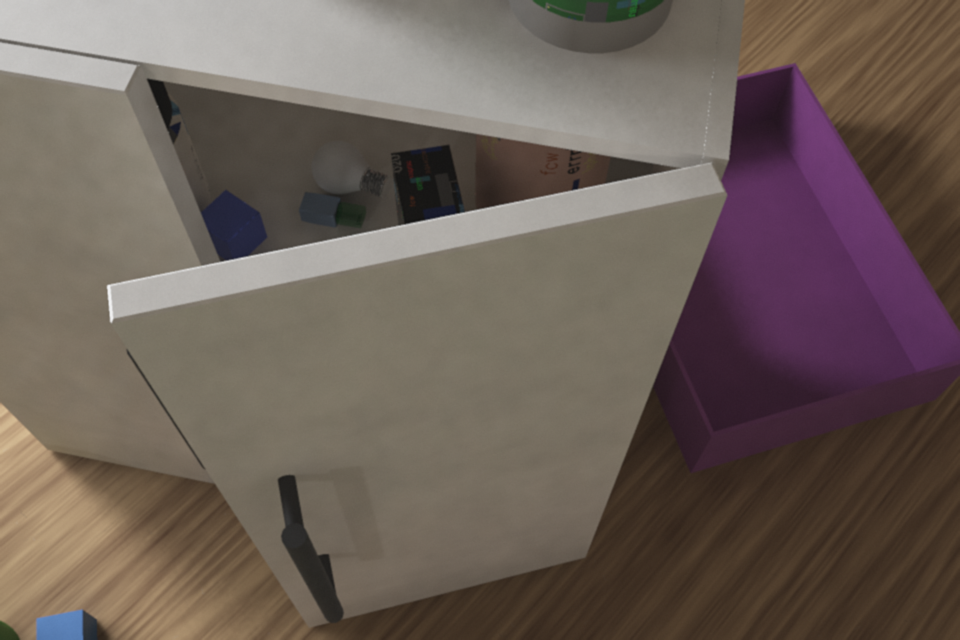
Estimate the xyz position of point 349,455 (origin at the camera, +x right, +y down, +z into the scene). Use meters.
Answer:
(-0.058, 0.060, 0.441)

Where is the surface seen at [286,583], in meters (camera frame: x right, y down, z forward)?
(-0.114, 0.155, 0.585)

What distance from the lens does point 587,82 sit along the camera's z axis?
35.1 centimetres

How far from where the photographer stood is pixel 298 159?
0.606m

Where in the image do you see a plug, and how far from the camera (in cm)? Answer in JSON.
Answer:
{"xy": [330, 211], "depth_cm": 57.3}

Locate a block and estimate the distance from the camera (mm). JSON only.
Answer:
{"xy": [233, 226], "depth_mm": 550}

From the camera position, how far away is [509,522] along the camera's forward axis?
593 mm

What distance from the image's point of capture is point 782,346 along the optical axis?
2.630 ft

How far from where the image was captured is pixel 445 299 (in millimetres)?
342

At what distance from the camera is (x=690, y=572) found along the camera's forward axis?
71.5cm

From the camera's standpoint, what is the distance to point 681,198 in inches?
12.90

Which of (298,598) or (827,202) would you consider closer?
(298,598)

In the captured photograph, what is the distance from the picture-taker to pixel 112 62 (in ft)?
1.158

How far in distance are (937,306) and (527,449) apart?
413mm

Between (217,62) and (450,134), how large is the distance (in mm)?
275

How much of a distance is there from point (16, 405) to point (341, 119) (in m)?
0.296

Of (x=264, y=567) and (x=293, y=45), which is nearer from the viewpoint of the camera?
(x=293, y=45)

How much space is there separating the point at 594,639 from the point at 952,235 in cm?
47.2
